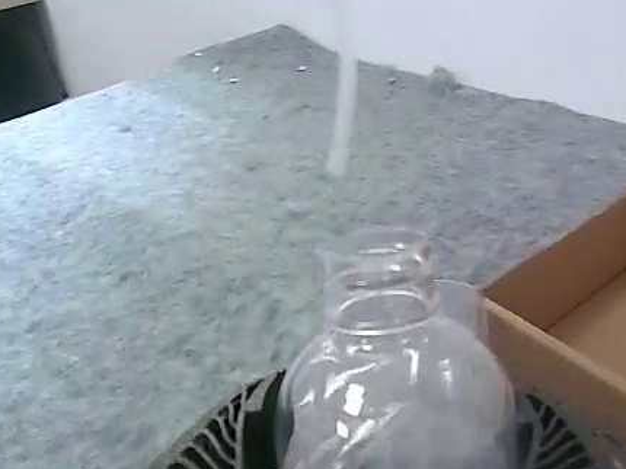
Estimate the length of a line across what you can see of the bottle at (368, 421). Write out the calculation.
Actual size ≈ 4.2 cm
Edge pixels: (278, 421), (513, 421)
Size in pixels = 513 - 278 = 235 px
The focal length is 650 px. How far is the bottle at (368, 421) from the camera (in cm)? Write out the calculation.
Distance = focal length × actual size / size in pixels = 650 × 4.2 / 235 = 11.6 cm
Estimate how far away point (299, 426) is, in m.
0.12
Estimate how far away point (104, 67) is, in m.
1.22
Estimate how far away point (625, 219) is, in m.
0.35
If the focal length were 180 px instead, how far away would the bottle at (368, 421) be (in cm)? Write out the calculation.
Distance = focal length × actual size / size in pixels = 180 × 4.2 / 235 = 3.2 cm
